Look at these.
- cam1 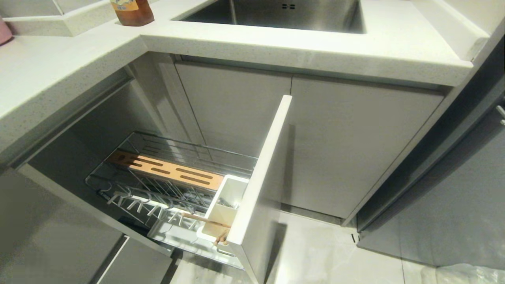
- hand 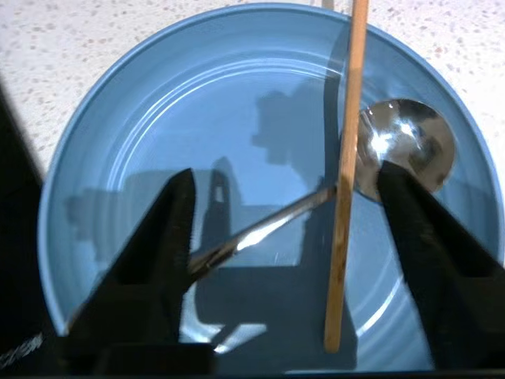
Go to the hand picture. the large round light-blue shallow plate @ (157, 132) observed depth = 6.7 inches
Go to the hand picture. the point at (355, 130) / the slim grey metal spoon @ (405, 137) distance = 1.0 inches
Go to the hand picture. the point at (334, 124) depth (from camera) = 6.8 inches
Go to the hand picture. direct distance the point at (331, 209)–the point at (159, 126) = 3.7 inches
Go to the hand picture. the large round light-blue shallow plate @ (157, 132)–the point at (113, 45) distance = 2.5 inches
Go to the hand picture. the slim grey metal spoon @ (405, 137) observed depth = 6.1 inches
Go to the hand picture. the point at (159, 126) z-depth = 6.7 inches
